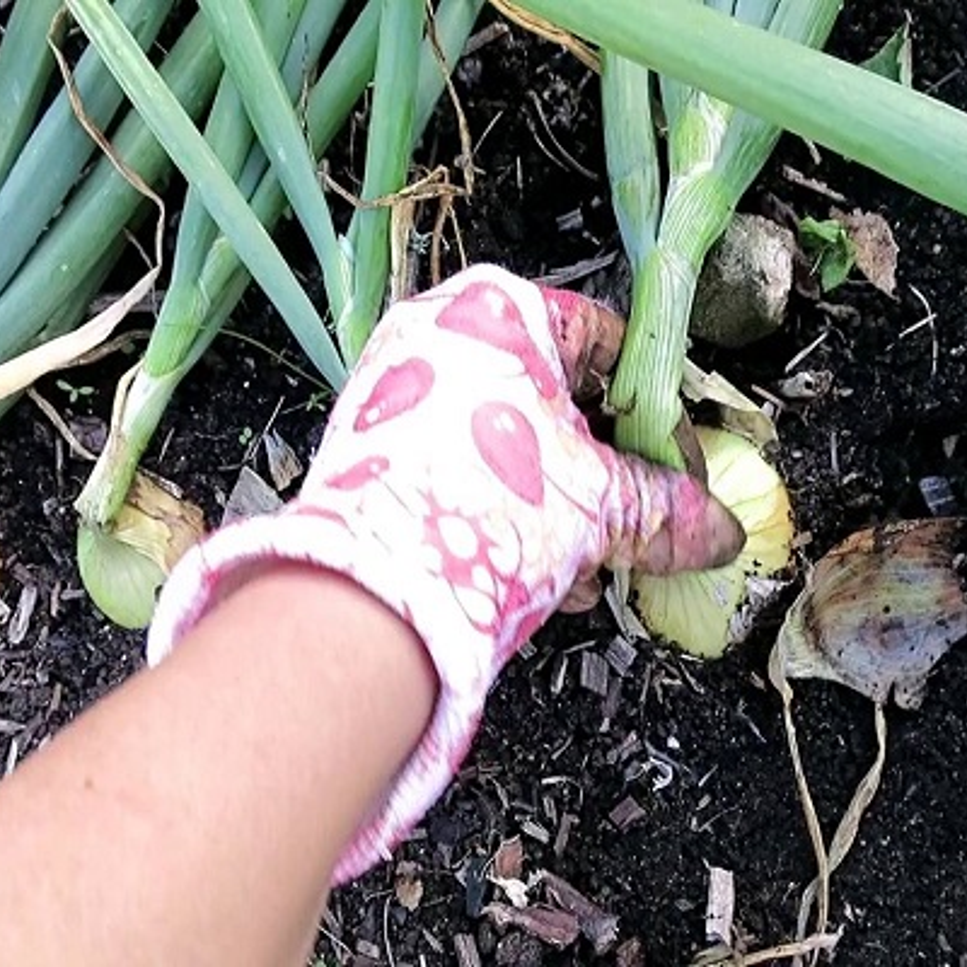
Question: What's the actual width across the pink and white glove?
a. 9.2 centimeters
b. 4.6 centimeters
c. 1.2 centimeters
d. 2.3 centimeters
Answer: a

Question: Is the pink and white glove or the onion bulb at pixel [738, 581] the nearer one?
a. the pink and white glove
b. the onion bulb
Answer: a

